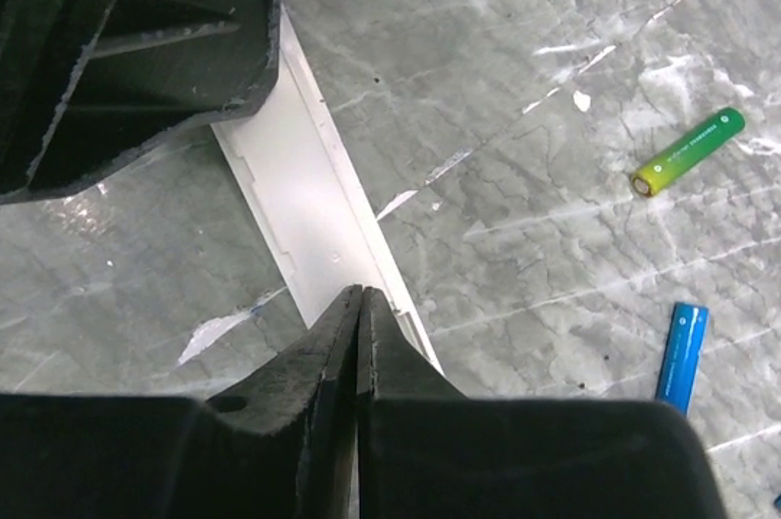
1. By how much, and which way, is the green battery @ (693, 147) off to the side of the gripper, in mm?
109 mm to the right
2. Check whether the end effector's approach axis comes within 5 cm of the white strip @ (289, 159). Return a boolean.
true
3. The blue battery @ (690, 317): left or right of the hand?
right
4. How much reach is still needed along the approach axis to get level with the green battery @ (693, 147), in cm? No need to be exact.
approx. 6 cm
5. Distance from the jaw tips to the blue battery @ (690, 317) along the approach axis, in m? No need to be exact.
approx. 0.02 m
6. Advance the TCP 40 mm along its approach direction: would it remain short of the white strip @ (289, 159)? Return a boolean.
false
